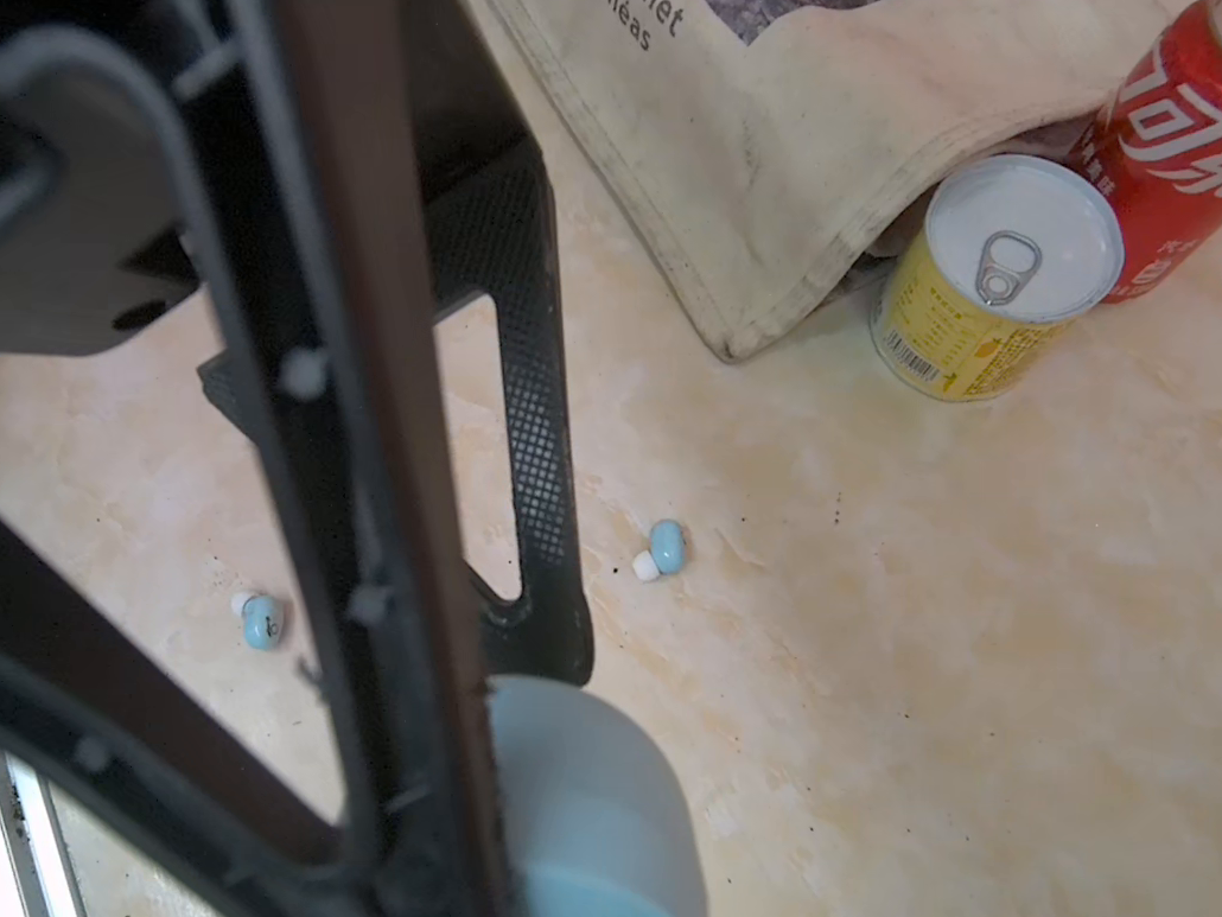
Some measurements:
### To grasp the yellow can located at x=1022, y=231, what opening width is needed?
6.7 centimetres

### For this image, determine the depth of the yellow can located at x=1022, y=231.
31.9 centimetres

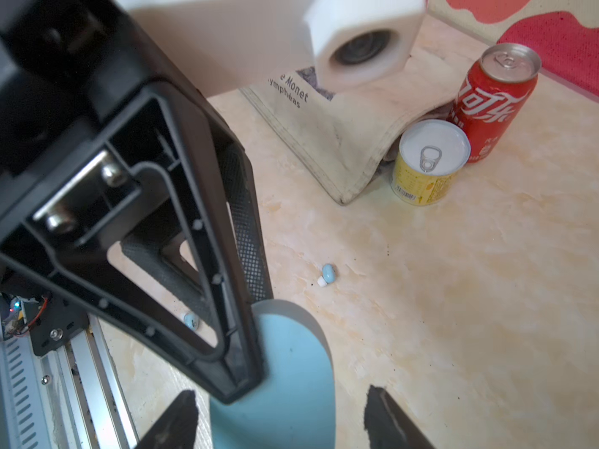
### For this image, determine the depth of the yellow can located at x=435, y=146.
32.4 centimetres

